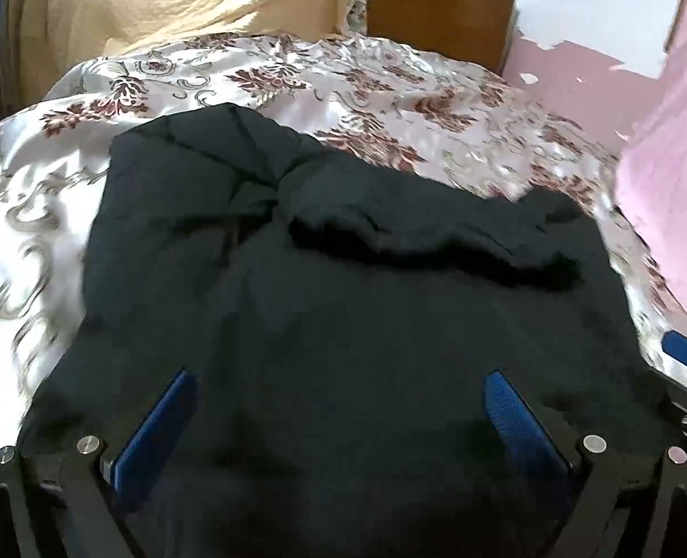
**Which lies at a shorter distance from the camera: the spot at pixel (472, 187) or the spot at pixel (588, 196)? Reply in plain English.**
When the spot at pixel (472, 187) and the spot at pixel (588, 196) are compared by distance to the camera, the closer is the spot at pixel (472, 187).

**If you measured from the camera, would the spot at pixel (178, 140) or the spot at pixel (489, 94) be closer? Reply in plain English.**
In the depth comparison of the spot at pixel (178, 140) and the spot at pixel (489, 94), the closer one is the spot at pixel (178, 140).

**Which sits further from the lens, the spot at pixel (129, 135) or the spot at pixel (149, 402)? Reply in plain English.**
Of the spot at pixel (149, 402) and the spot at pixel (129, 135), the one with the larger depth is the spot at pixel (129, 135).

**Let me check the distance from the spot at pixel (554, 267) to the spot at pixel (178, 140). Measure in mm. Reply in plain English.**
The distance separating the spot at pixel (554, 267) and the spot at pixel (178, 140) is roughly 310 mm.

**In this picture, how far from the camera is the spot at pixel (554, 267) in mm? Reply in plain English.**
The spot at pixel (554, 267) has a depth from the camera of 234 mm.

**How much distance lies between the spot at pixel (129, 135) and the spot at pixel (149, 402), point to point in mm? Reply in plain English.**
The distance separating the spot at pixel (129, 135) and the spot at pixel (149, 402) is roughly 253 mm.

